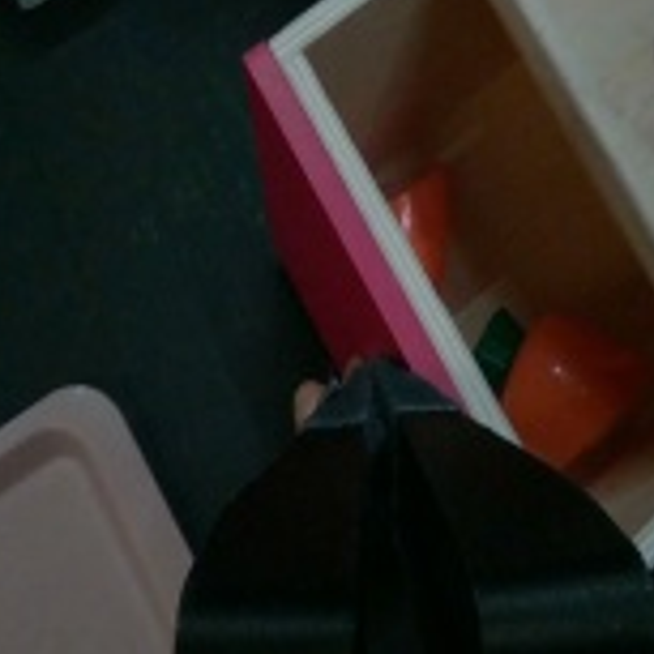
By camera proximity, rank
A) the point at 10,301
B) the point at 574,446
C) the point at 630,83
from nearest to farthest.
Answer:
1. the point at 630,83
2. the point at 574,446
3. the point at 10,301

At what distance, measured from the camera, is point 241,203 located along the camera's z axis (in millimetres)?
228

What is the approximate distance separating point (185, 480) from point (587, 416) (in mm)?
120

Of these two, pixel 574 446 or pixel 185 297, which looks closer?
pixel 574 446

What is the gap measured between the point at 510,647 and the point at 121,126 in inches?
7.94

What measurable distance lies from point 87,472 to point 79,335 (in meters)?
0.03

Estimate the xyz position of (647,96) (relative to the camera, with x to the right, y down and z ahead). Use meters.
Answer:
(0.062, -0.033, 0.126)

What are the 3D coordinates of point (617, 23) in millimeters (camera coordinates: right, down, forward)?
(57, -45, 129)

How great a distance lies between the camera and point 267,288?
22.2cm

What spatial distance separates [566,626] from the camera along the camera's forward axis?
7.1 centimetres

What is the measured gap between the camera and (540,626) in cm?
7.1

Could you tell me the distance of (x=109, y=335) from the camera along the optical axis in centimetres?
21.8

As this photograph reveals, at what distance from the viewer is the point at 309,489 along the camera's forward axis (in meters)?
0.09

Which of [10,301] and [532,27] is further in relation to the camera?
[10,301]

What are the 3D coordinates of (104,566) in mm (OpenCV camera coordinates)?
(-68, 55, 207)

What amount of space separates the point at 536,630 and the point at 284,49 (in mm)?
103

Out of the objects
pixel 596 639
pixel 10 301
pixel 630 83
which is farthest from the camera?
pixel 10 301

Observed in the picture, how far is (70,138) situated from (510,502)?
0.641ft

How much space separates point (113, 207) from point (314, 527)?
0.17m

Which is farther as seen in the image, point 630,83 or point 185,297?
point 185,297

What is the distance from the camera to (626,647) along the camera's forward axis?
7.1 centimetres

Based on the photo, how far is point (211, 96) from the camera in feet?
0.78

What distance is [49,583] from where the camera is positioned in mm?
206
